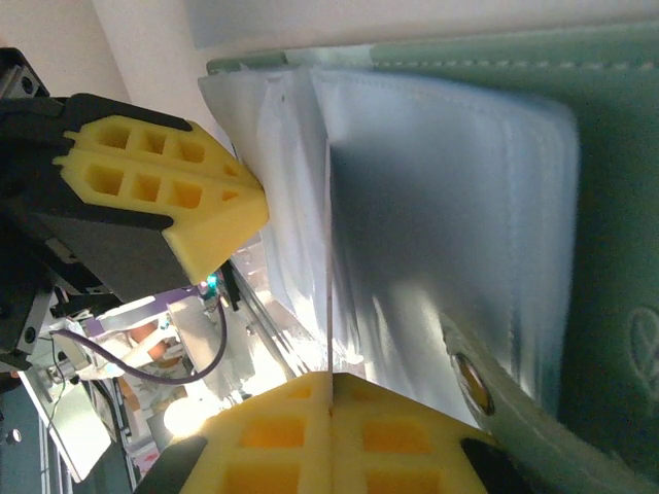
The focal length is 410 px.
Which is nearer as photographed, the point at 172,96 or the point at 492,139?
the point at 492,139

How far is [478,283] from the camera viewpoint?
0.236ft

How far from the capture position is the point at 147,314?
31.66 inches

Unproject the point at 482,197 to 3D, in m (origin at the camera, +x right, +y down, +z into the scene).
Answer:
(0.025, -0.008, 0.064)

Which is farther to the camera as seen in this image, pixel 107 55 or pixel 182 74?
pixel 107 55

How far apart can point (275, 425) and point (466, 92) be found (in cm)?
6.3

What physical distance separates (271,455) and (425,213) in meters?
0.050

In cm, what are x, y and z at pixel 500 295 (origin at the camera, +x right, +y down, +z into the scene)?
(2.9, 0.8, 6.8)

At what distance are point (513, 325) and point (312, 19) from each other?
7.8 cm

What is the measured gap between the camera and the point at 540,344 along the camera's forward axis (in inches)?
2.65

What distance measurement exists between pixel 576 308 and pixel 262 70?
9.8 centimetres

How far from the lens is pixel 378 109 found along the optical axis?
7.9 centimetres

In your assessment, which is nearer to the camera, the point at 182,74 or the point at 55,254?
the point at 55,254

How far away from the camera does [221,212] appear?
0.135m

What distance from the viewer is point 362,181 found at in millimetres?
93

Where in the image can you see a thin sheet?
[330,257]

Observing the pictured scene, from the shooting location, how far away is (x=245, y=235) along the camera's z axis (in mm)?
152

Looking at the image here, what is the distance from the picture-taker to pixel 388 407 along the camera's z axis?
0.241ft
